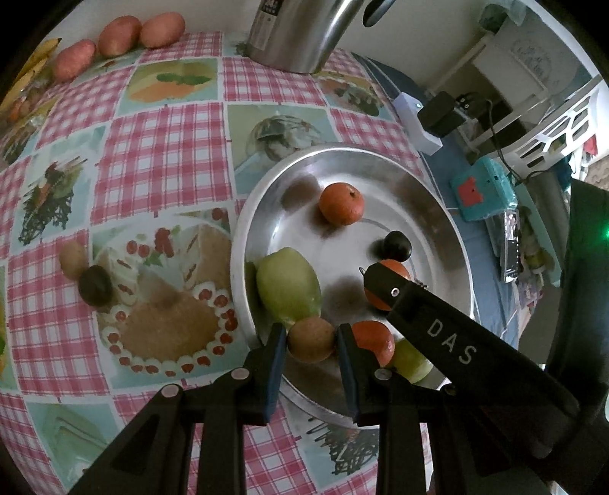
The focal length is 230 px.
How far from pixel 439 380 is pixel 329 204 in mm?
178

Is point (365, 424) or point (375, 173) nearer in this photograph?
point (365, 424)

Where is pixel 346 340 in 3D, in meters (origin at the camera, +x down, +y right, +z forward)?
(0.033, 0.017, 0.102)

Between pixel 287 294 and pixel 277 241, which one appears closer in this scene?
pixel 287 294

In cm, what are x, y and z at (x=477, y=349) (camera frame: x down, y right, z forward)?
(2.3, 4.8, 5.0)

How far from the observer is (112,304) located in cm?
11.7

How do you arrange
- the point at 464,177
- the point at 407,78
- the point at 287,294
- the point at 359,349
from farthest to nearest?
the point at 407,78
the point at 464,177
the point at 287,294
the point at 359,349

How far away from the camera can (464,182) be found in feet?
0.882

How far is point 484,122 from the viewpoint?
0.373m

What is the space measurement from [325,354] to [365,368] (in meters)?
0.036

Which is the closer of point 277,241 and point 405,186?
point 277,241

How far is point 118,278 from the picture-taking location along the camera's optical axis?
122 millimetres

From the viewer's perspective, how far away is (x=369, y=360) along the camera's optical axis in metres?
0.088

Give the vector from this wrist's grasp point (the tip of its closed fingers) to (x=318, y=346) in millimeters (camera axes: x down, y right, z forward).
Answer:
(4, 5, -18)

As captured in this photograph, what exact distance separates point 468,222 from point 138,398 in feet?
1.426

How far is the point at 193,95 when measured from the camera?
0.172 metres

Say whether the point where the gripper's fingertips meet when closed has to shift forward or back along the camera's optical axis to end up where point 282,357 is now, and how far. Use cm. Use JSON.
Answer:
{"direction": "back", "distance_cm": 2.7}

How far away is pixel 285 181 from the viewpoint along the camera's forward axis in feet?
0.523

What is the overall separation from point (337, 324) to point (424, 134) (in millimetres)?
286

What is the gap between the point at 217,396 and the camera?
0.209ft

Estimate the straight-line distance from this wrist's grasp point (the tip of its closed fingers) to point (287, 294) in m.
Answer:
0.023

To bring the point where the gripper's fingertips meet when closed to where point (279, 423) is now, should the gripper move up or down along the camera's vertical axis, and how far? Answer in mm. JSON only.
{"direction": "down", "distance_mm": 75}

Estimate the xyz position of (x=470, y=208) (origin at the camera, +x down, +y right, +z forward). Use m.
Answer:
(-0.086, 0.234, 0.272)

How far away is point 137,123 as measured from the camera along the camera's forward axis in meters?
0.145

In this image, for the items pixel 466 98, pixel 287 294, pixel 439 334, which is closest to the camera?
pixel 439 334

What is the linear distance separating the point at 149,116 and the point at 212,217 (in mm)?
139

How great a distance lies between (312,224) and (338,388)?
0.419ft
